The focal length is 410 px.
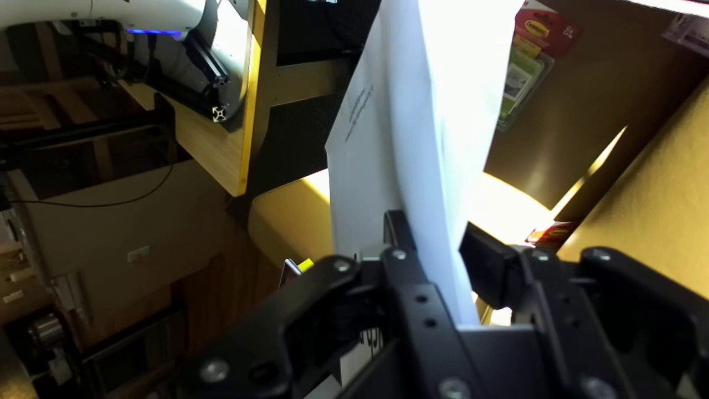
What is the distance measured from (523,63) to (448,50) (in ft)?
1.72

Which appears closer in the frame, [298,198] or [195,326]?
[298,198]

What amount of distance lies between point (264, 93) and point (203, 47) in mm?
116

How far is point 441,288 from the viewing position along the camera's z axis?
0.425ft

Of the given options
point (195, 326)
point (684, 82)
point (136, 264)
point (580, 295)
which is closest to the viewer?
point (580, 295)

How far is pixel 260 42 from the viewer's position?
1.994 feet

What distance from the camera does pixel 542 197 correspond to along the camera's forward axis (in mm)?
671

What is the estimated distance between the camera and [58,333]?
302.5 cm

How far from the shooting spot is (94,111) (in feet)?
6.20

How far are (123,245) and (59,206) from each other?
0.43 m

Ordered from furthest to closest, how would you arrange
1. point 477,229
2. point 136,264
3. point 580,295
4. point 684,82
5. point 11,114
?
point 136,264, point 11,114, point 684,82, point 477,229, point 580,295

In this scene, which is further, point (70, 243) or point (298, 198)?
point (70, 243)

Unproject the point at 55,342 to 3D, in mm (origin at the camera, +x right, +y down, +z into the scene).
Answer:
(-2275, 1072, 3068)

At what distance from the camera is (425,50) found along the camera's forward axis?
0.468ft

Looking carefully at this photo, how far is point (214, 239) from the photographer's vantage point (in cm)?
260.5

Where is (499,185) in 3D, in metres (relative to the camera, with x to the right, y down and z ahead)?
(0.247, -0.026, 0.708)

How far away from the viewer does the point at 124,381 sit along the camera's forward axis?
143.12 inches

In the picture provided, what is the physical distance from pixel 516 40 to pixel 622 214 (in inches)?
12.32

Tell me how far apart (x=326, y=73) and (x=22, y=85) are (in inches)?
72.33

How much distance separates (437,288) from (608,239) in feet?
1.33

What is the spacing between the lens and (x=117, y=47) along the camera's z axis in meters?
0.77

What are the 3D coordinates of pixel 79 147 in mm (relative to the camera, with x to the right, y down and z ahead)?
(-1265, -244, 1852)

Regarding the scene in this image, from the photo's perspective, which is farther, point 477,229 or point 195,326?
point 195,326
